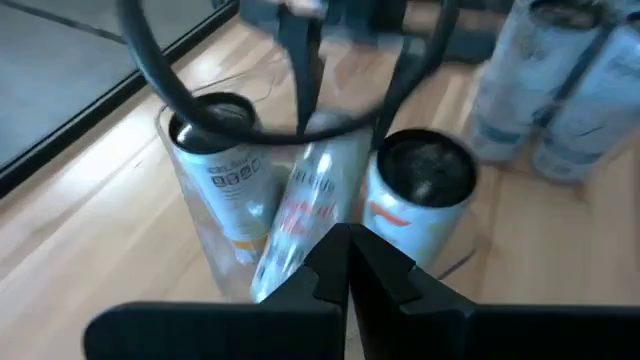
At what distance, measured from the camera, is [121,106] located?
1.503 ft

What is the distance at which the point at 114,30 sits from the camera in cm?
241.2

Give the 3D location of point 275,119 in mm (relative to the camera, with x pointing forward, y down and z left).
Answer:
(428, -84, 62)

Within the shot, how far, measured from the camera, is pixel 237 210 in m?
0.225

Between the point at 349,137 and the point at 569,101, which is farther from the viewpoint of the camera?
the point at 569,101

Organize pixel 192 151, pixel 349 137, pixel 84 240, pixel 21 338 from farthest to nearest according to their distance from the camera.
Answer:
pixel 84 240, pixel 21 338, pixel 349 137, pixel 192 151

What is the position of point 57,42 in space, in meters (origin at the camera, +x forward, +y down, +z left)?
(2.343, -1.027, 1.938)

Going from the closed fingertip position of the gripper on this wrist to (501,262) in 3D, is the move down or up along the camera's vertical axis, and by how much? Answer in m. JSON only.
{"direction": "down", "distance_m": 0.055}

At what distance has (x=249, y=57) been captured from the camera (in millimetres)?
518

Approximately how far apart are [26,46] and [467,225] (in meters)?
3.199

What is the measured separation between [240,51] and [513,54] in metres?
0.404

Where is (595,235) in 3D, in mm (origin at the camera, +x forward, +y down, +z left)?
(309, 51, -264)

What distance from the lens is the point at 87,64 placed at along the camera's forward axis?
2.165 metres

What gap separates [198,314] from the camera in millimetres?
35

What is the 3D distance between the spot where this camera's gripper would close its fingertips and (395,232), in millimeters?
90

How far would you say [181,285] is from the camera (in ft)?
0.980

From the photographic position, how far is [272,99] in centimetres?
45.2

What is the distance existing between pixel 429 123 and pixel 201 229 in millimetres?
298

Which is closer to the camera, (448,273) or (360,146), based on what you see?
(360,146)

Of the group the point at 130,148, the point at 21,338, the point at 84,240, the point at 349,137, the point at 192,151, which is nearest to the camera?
the point at 192,151

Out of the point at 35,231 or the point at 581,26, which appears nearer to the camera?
the point at 581,26

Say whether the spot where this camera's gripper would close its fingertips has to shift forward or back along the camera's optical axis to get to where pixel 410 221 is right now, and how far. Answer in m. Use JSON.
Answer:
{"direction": "forward", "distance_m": 0.072}

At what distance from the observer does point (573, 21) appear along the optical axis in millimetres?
250

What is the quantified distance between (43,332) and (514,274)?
0.418 m

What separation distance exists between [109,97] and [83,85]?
2.048 metres

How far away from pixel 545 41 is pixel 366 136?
0.162 m

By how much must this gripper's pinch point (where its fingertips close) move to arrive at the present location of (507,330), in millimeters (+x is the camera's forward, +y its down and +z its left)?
(-74, -3, -10)
